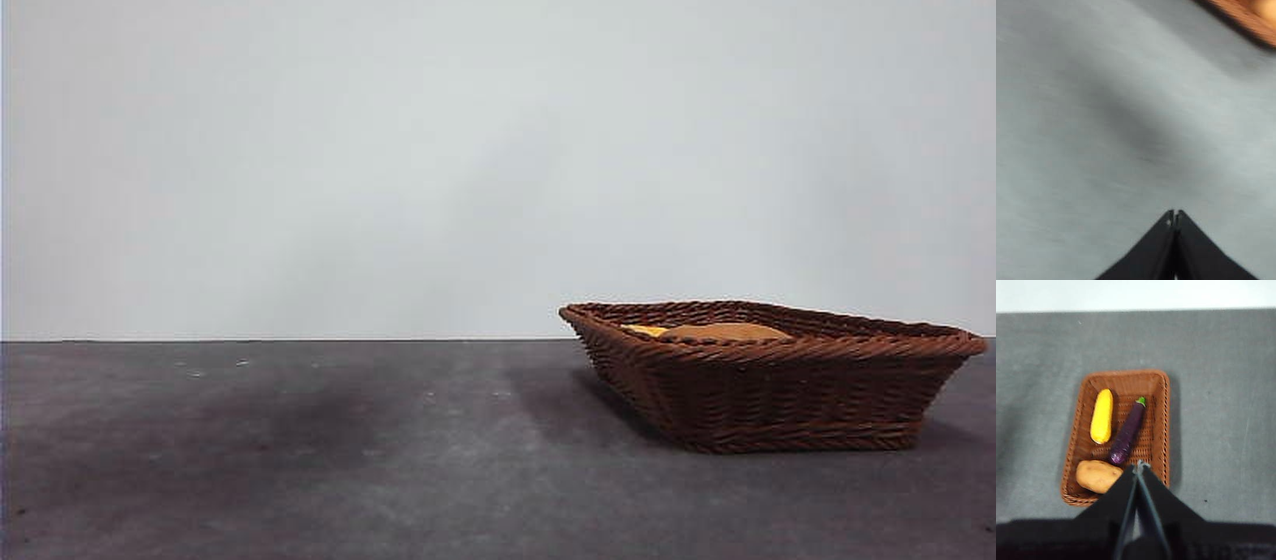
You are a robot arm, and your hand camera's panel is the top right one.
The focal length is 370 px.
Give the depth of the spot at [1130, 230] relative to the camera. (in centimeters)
44.4 centimeters
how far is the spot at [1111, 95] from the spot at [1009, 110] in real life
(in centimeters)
14.8 centimeters
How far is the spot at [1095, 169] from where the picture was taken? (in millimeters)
482 millimeters
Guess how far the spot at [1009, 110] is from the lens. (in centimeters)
54.4 centimeters
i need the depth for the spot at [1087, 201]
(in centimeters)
46.9 centimeters
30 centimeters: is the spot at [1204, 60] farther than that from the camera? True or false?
true
